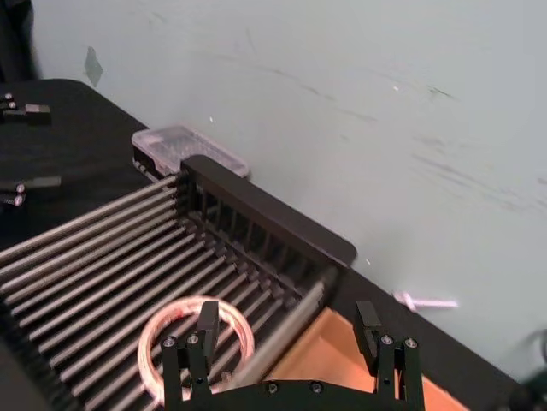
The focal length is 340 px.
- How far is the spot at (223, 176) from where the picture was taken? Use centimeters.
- The camera is 36.2 centimeters from the spot at (223, 176).
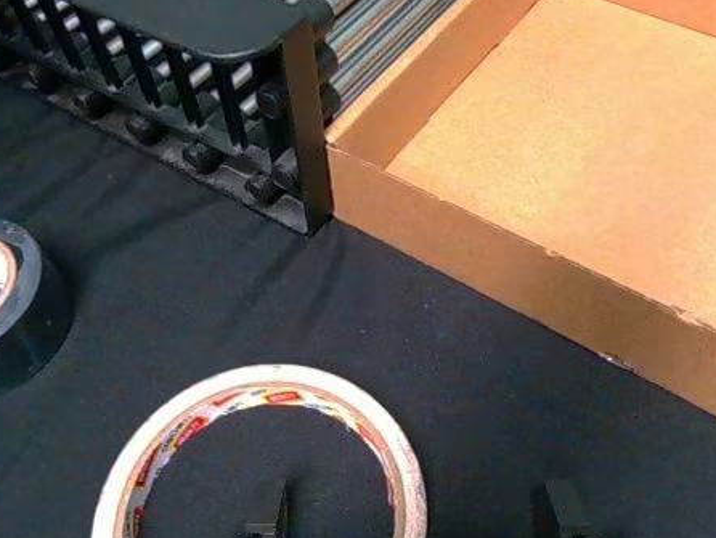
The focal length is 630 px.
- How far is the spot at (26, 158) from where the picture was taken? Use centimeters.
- The camera is 27.7 centimeters from the spot at (26, 158).
